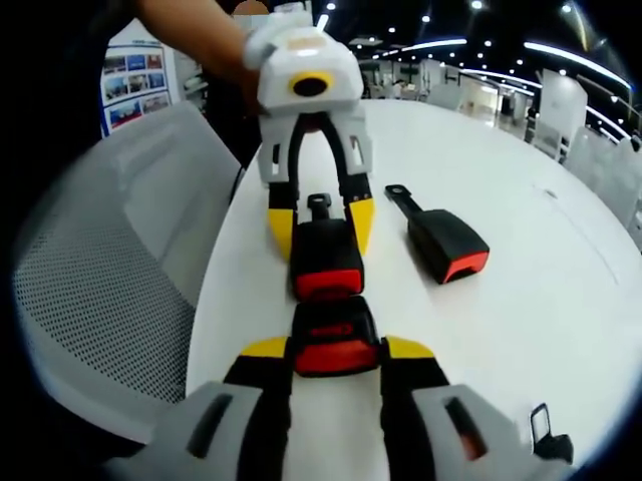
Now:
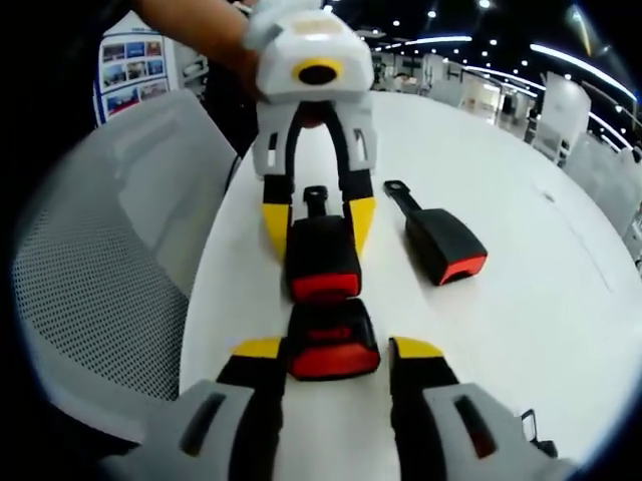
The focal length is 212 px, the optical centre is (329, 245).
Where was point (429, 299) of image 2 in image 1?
[433, 297]
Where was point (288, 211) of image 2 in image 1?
[293, 216]
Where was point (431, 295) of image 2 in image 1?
[435, 293]
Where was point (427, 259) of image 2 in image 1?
[430, 258]
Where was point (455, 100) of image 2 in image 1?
[454, 104]
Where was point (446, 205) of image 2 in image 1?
[448, 207]
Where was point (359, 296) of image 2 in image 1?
[362, 293]
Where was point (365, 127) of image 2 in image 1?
[360, 134]
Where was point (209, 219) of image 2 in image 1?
[215, 228]
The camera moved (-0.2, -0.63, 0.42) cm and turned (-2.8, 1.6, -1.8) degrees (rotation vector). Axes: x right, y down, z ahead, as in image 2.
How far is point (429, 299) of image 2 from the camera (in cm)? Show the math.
In image 1: (433, 297)
Lens distortion: too large to triangulate
Depth ≈ 14.7 cm
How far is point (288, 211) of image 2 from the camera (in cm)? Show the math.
In image 1: (293, 216)
Lens distortion: small
Corrected for the turn = (293, 216) rotated by (2.8, -1.6, 1.8) degrees = (288, 204)
Parallax in y = 204 - 211 = -7 px, too small to triangulate
Depth ≈ 15.7 cm
